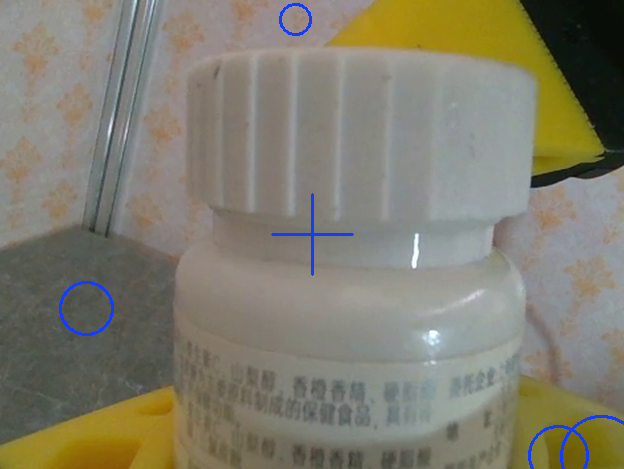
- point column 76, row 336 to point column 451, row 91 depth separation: 441 mm
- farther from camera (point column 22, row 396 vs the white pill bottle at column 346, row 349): Point column 22, row 396
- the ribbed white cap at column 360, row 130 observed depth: 54 mm
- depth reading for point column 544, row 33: 106 mm
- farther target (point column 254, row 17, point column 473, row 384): Point column 254, row 17
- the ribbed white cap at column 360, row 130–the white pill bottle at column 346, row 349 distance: 23 mm
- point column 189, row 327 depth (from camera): 66 mm
